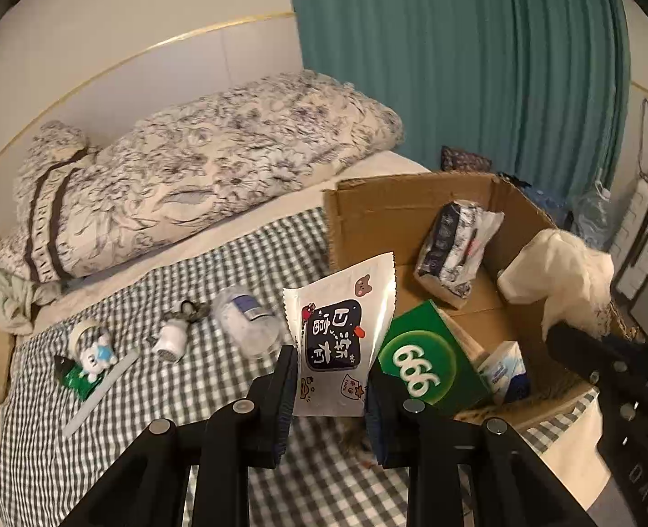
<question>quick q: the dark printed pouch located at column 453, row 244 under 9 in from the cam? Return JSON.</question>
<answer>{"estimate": false}</answer>
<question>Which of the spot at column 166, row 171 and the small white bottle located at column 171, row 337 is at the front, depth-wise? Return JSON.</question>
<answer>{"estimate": "small white bottle located at column 171, row 337"}</answer>
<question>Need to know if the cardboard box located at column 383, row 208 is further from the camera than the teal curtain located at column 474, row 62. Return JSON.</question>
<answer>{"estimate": false}</answer>
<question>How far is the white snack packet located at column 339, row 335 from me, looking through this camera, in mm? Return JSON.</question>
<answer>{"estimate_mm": 99}</answer>
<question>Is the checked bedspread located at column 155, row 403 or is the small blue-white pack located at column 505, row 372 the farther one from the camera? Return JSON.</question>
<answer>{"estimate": "checked bedspread"}</answer>
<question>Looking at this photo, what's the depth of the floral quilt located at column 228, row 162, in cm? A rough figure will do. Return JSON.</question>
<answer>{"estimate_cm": 56}</answer>
